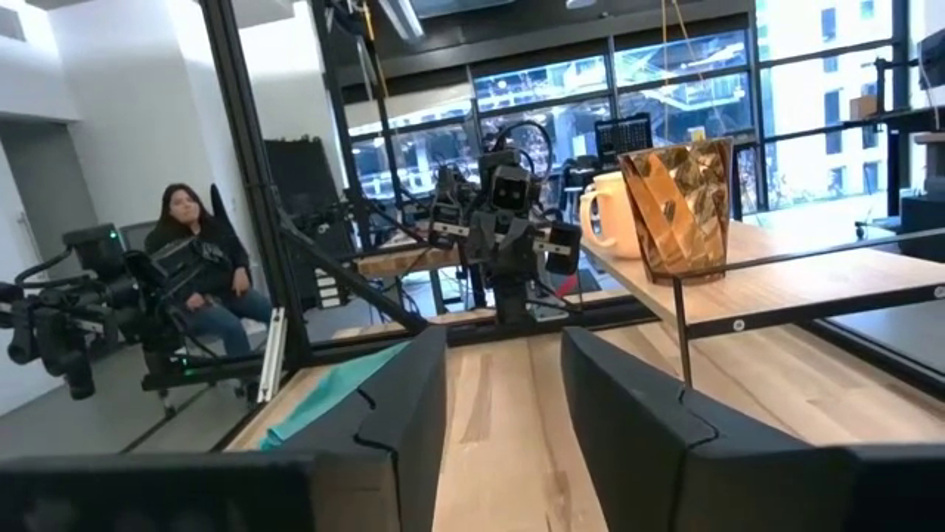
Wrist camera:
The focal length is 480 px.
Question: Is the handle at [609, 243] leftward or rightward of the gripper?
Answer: right

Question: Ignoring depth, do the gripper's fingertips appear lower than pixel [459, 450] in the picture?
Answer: nope

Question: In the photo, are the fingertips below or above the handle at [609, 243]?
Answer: below

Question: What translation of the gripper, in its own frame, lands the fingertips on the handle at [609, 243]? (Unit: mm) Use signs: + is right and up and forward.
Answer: [134, -101, 385]

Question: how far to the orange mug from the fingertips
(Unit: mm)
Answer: 420

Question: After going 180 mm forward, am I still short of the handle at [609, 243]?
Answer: yep

